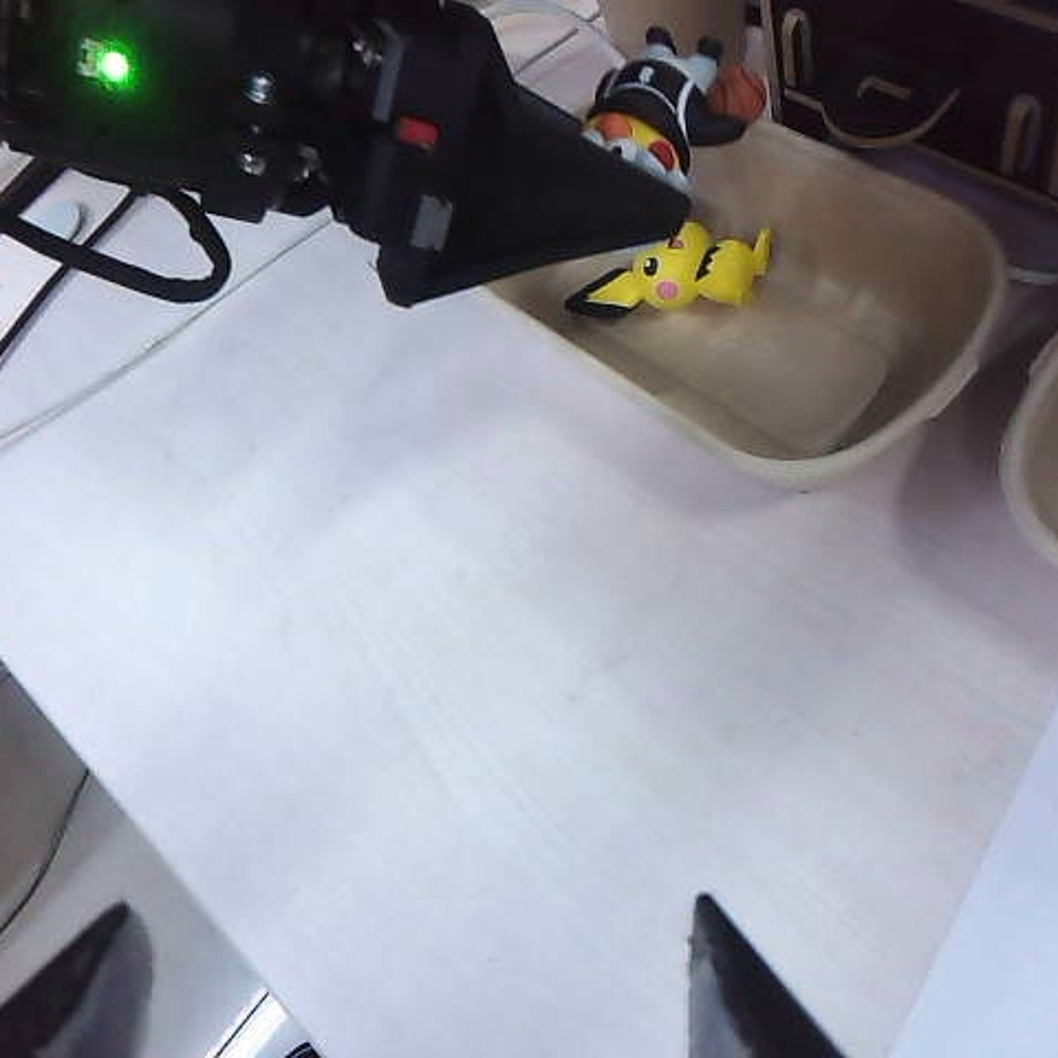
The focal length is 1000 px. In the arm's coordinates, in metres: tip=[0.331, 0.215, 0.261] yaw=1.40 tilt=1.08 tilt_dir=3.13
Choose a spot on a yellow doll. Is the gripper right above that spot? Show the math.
Yellow doll: at (684, 274)
Spot straight below the gripper: (727, 1036)
Offset right in the picture ≈ 0.010 m, ignoring height (the point only appears left of the landing spot because of the viewpoint)
Offset up in the picture ≈ 0.249 m
Picture right, in the arm's axes = (cos(yaw), sin(yaw)) = (cos(1.40), sin(1.40)) = (0.170, 0.985)
Picture up, in the arm's axes = (-sin(yaw), cos(yaw)) = (-0.985, 0.170)
Move = offset right × picture right + offset up × picture up = 0.010 × (0.170, 0.985) + 0.249 × (-0.985, 0.170) = (-0.244, 0.052) m
Target = tip + move = (0.331, 0.215) + (-0.244, 0.052) = (0.087, 0.267) m
Length of the move = √((-0.244)² + 0.052²) = 0.249 m
Lined up (within 0.02 m)? 0.249 ≥ 0.02, so no
